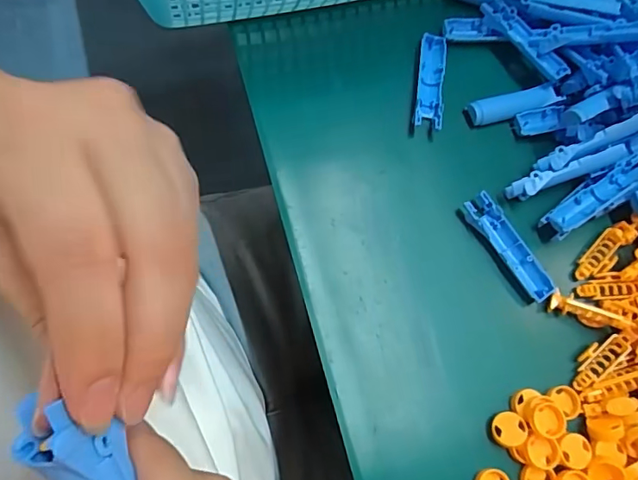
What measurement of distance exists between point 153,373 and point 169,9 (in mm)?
274

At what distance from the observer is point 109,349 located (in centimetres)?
12.3

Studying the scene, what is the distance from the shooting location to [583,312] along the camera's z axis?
12.49 inches

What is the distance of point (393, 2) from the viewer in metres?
0.375

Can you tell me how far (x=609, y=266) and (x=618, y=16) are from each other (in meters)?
0.173

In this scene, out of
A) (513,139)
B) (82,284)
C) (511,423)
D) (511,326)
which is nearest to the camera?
(82,284)

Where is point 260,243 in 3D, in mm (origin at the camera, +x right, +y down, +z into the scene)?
(-55, 3, 470)

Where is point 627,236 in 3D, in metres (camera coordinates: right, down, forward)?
(0.207, -0.003, 0.334)

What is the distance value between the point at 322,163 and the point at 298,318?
189mm

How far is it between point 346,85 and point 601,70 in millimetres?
172

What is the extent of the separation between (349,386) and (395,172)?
0.474 ft

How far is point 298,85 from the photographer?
0.349m

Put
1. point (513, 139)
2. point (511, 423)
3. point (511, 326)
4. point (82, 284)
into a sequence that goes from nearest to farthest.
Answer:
point (82, 284)
point (511, 423)
point (511, 326)
point (513, 139)

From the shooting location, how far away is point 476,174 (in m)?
0.346

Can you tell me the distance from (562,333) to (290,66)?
10.15 inches

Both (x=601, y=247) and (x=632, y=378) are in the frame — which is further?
(x=601, y=247)

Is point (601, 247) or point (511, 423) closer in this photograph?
point (511, 423)

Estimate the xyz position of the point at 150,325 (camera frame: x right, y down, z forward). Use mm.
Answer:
(-44, 22, 129)

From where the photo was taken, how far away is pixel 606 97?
32.5 cm

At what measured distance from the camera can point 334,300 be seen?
0.308 metres

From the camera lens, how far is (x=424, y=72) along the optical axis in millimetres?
357

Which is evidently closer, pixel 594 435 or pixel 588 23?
pixel 594 435

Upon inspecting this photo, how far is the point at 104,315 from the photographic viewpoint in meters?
0.122
